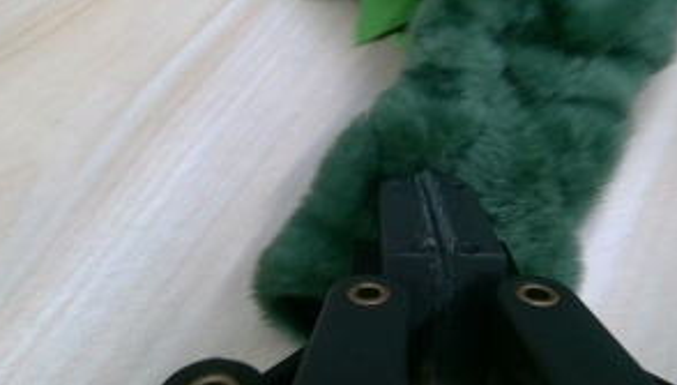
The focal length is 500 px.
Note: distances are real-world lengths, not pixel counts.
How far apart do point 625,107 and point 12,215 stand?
0.456ft

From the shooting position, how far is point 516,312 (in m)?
0.066

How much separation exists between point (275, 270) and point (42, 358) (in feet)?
0.185

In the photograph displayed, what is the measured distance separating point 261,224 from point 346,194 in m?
0.031

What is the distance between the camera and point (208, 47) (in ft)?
0.440

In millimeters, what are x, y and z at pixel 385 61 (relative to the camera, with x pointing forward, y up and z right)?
(135, 36, 13)

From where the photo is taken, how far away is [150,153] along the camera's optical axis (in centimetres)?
12.4

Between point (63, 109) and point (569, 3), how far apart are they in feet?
0.396

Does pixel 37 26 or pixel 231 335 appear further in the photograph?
pixel 37 26

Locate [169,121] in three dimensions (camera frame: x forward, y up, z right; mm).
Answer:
(127, 18, -42)

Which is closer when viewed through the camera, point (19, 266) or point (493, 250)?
point (493, 250)

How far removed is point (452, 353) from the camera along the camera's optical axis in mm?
78

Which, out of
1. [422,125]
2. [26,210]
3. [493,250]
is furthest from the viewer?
[26,210]

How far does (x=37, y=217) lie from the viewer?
0.119 metres

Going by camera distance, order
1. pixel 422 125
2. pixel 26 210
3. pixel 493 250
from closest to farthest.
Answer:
pixel 493 250 → pixel 422 125 → pixel 26 210

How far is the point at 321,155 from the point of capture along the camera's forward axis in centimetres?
12.6

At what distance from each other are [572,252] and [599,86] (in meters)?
0.036

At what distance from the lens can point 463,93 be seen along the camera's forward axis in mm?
100

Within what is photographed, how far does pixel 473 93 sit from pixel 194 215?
6.9 centimetres

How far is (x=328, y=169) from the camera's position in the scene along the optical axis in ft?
0.324

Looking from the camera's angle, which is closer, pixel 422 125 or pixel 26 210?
pixel 422 125

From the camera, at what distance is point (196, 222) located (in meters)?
0.120

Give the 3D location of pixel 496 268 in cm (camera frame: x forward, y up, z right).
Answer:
(7.6, -1.2, 2.5)
